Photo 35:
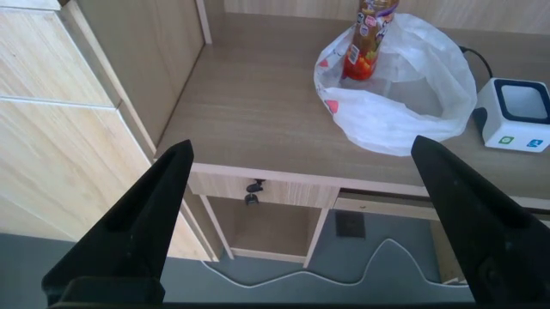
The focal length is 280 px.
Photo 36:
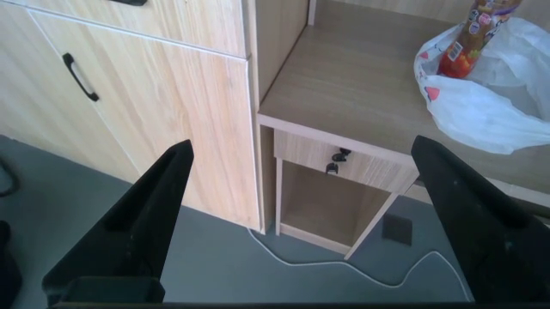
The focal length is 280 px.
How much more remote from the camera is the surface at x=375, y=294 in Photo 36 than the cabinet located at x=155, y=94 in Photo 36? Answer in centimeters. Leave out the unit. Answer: 42.7
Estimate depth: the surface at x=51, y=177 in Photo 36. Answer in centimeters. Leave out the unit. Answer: 124.8
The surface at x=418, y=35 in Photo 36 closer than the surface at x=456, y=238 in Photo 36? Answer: no
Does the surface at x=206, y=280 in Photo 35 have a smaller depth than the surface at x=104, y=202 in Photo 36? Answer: yes
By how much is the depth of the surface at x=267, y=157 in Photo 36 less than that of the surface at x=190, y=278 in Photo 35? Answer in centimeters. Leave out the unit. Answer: 31.9
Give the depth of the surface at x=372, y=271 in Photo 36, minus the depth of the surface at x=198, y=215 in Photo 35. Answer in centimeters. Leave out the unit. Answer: 31.6
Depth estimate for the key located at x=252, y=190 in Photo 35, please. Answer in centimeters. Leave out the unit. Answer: 50.5
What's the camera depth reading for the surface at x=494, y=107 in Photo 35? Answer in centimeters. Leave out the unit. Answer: 48.4
